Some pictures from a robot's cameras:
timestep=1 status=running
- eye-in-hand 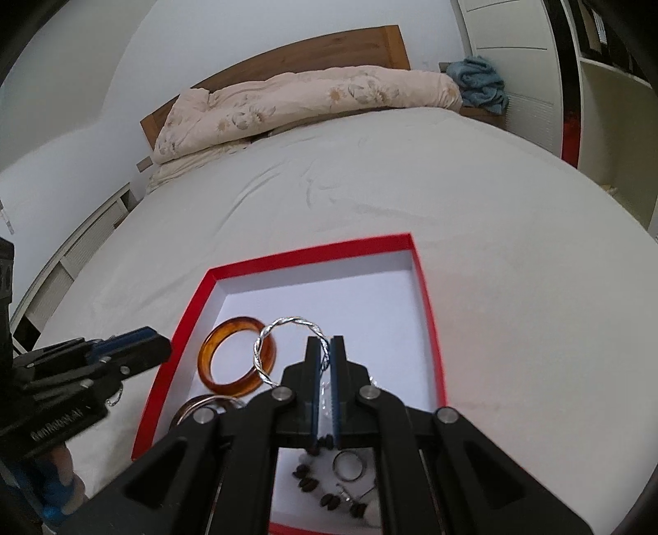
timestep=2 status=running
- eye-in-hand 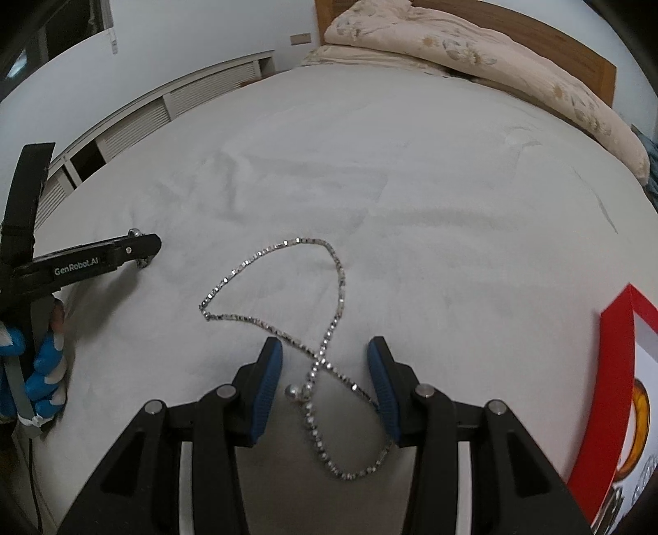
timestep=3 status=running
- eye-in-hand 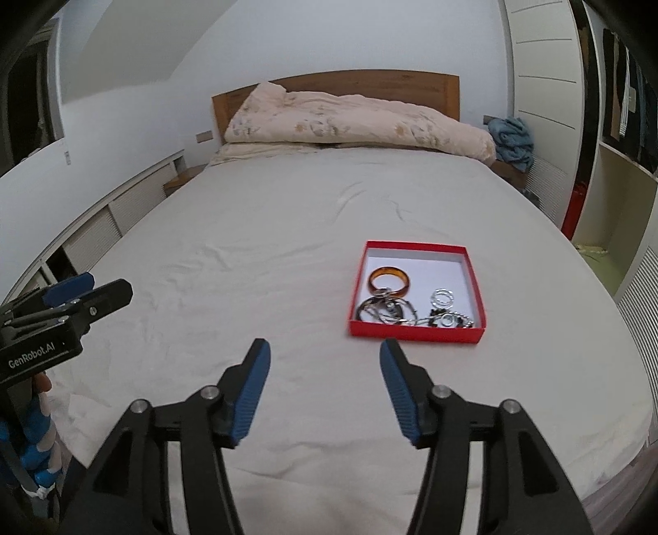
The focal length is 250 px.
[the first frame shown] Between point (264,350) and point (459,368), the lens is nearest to point (459,368).
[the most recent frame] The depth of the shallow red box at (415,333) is 13.1 in.
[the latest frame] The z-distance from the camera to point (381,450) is 9.2 in.
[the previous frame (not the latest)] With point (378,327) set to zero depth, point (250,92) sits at 18.4 in.
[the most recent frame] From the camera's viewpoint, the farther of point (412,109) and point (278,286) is point (412,109).
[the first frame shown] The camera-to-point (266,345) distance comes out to 7.3 in.
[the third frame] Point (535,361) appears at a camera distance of 10.7 in.
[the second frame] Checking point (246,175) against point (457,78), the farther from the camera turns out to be point (457,78).
